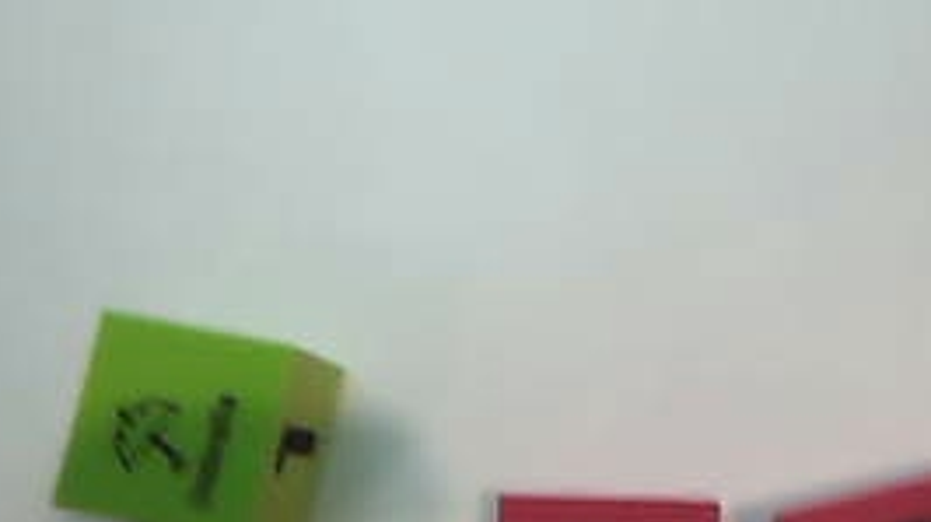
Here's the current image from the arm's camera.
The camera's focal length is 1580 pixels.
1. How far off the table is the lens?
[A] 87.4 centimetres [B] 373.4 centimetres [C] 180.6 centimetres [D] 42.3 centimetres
D
